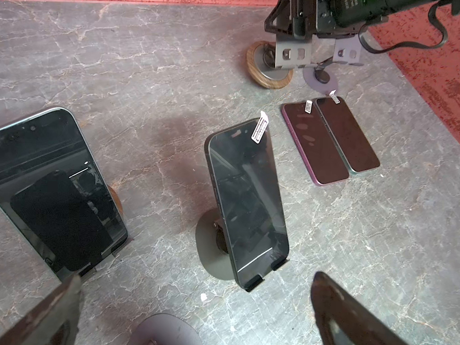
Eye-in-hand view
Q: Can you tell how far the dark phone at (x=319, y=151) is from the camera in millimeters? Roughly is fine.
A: Close to 389 mm.
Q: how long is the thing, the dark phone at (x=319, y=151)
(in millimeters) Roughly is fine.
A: Best guess, 145 mm.
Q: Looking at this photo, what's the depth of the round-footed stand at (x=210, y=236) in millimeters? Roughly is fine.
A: The camera is 293 mm from the round-footed stand at (x=210, y=236).
